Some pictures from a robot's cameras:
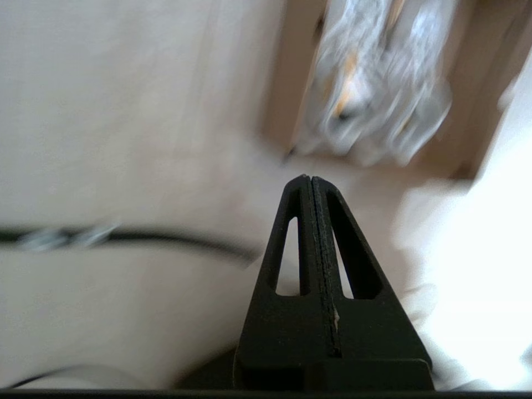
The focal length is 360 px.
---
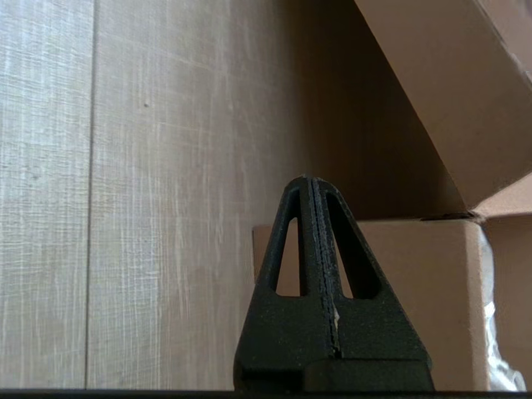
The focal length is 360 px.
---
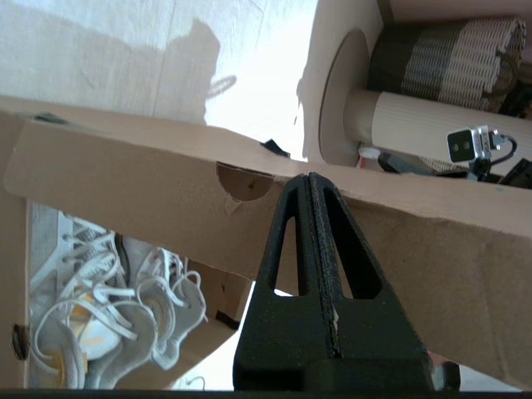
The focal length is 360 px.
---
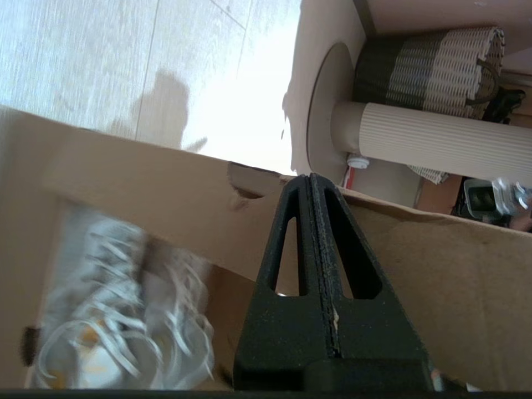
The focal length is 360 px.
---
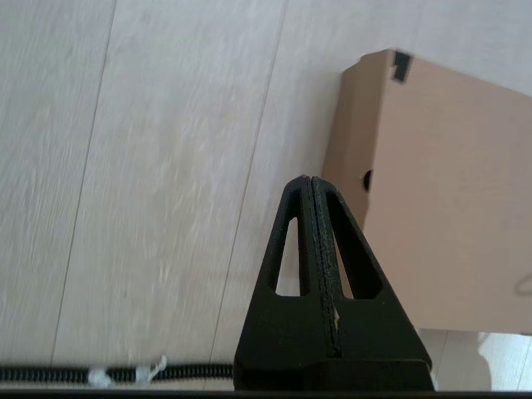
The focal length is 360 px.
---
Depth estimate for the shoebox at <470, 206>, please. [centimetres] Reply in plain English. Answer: Somewhere near 41.5 cm.
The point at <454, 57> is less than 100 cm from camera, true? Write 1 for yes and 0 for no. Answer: 1
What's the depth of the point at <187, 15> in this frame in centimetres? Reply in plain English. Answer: 44.8 cm from the camera.
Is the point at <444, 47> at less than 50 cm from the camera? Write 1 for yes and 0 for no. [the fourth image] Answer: 0
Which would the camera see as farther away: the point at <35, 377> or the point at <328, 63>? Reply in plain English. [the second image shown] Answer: The point at <328, 63>, I'd say.
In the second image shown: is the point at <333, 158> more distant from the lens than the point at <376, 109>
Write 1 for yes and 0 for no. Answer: 0
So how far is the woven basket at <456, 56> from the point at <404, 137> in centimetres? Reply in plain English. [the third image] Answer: Close to 29.2 cm.
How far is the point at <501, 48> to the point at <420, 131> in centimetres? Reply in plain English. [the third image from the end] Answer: Roughly 31.9 cm.
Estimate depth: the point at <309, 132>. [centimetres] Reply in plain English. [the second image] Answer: 26.7 cm, roughly.
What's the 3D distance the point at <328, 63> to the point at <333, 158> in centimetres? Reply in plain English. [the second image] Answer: approx 8.0 cm
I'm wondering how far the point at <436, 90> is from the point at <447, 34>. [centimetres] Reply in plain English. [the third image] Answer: Best guess: 16.5 cm.
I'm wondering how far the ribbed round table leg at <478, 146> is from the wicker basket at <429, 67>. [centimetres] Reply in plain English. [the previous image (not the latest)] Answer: It's about 30.6 cm.
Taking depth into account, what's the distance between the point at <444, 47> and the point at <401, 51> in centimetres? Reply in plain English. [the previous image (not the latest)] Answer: It's about 12.8 cm.
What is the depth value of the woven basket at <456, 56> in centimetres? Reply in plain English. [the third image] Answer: Estimated at 104.1 cm.
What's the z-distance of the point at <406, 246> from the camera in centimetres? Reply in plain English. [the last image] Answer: Somewhere near 39.5 cm.
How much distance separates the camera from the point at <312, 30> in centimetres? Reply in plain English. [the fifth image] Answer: 48.6 cm from the camera.
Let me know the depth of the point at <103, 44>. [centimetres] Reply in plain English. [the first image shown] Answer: 40.6 cm or so.
